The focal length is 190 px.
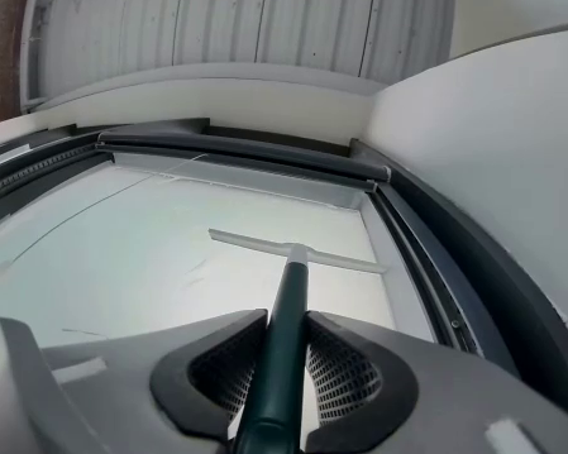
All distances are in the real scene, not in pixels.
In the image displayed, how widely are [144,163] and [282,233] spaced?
431mm

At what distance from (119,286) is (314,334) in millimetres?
216

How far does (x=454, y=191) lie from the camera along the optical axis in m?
0.223

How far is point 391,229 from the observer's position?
0.814 ft

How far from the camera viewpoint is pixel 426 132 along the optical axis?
304 millimetres

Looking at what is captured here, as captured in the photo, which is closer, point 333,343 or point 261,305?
point 333,343

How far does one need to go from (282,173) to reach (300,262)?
25.2 cm

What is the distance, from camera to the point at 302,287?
12.4cm

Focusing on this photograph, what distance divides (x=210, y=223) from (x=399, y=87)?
2.076 ft

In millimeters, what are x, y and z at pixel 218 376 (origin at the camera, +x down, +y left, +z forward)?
(58, 26, 62)

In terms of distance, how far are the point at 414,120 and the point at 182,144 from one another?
0.530 metres

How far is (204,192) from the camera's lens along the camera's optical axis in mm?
391

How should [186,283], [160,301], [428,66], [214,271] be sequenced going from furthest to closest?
[428,66]
[214,271]
[186,283]
[160,301]

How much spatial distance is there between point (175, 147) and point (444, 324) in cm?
52.3

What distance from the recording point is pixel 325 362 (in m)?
0.082

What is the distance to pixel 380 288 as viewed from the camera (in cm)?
22.5

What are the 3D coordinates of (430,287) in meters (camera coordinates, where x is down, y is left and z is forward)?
(0.056, -0.133, 0.144)

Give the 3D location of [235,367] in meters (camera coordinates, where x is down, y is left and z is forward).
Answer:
(0.062, 0.022, 0.073)

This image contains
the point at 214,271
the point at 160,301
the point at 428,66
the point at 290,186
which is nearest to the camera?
the point at 160,301

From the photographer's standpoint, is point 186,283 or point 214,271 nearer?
point 186,283

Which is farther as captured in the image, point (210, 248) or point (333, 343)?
point (210, 248)

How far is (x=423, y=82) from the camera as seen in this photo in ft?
1.005

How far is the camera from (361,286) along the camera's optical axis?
0.228m
